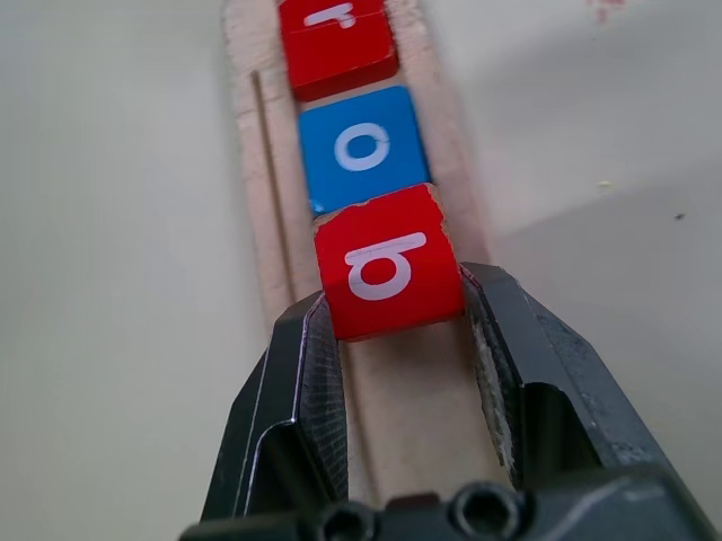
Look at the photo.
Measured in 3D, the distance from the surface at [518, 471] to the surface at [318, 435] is 31 mm.
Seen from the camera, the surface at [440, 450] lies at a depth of 103 mm.
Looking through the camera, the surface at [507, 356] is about 66 mm away.
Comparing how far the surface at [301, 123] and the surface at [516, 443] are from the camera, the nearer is the surface at [516, 443].
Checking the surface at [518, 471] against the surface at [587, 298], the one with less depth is the surface at [518, 471].
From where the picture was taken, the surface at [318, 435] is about 70 mm away.
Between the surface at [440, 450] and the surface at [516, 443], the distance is 40 mm.
